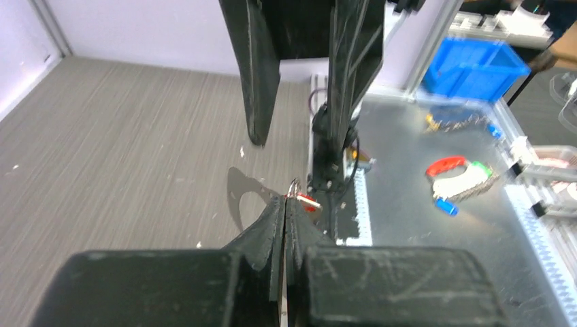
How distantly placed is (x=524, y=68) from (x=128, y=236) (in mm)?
1065

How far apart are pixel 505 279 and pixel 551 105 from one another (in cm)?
263.2

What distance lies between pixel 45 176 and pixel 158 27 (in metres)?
0.459

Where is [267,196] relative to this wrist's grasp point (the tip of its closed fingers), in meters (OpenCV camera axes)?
(-0.040, 0.046, 0.457)

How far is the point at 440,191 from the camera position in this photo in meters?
0.647

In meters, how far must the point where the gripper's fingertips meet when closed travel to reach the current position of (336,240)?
0.435

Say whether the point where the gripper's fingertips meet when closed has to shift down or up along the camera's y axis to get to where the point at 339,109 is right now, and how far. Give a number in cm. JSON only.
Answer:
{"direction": "up", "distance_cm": 4.5}

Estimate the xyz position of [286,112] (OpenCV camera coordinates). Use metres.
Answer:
(-0.004, -0.140, 0.775)

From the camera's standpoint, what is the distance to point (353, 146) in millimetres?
712

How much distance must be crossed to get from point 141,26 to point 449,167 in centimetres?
87.0

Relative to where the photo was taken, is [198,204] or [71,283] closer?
[71,283]

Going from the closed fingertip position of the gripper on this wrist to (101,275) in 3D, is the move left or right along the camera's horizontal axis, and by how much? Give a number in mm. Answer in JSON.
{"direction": "left", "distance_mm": 18}

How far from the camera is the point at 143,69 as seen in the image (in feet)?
2.711

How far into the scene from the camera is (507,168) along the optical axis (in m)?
0.718

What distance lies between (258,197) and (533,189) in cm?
64.6

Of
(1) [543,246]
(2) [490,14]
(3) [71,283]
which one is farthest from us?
(2) [490,14]

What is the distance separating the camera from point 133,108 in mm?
725

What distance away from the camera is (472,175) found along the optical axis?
68.7cm

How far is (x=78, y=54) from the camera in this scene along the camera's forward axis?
0.855 metres

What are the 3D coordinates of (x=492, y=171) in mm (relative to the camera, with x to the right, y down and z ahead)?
(498, 15, 709)

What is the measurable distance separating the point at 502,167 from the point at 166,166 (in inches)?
31.37

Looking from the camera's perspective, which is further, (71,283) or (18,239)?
(18,239)

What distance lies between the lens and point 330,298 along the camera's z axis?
0.031 m

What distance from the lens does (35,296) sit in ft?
1.480

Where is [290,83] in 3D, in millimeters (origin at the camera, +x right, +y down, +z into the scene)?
(8, -237, 852)

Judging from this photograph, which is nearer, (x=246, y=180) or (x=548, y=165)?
(x=246, y=180)

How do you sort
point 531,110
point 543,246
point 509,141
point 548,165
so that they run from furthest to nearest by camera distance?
point 531,110
point 509,141
point 548,165
point 543,246
